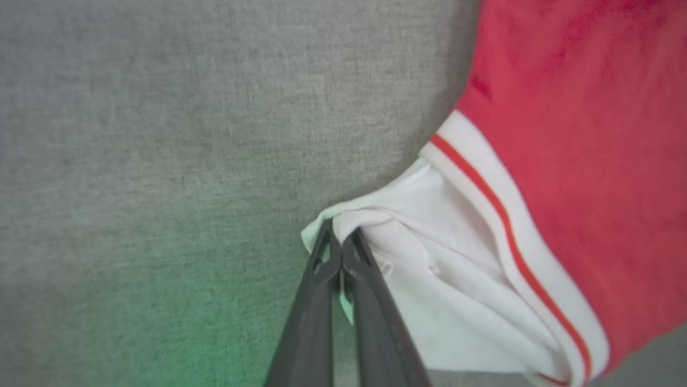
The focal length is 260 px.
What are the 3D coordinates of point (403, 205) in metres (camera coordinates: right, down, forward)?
(0.024, 0.008, 0.098)

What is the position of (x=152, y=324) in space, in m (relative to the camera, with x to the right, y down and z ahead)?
(-0.061, 0.046, 0.082)

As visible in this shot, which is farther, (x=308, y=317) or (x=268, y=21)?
(x=268, y=21)

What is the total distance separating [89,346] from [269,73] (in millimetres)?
108

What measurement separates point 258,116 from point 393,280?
0.076 meters

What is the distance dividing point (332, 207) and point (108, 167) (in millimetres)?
74

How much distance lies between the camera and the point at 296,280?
0.295 ft

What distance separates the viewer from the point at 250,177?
0.292 feet

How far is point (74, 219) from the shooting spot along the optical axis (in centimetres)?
8.0

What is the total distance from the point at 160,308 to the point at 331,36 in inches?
4.41

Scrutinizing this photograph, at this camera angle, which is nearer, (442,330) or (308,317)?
(308,317)

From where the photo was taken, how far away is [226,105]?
0.090 m

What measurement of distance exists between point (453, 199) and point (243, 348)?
9.3 centimetres

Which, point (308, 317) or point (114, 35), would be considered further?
point (114, 35)

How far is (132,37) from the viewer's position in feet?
0.288

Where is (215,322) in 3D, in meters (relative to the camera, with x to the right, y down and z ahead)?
(-0.042, 0.046, 0.085)

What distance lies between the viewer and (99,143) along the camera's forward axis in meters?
0.083

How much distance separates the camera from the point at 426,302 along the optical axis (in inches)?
3.88

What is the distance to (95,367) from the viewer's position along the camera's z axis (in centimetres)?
7.8

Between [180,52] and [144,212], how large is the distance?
0.056 metres

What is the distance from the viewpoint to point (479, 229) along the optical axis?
10.3 cm
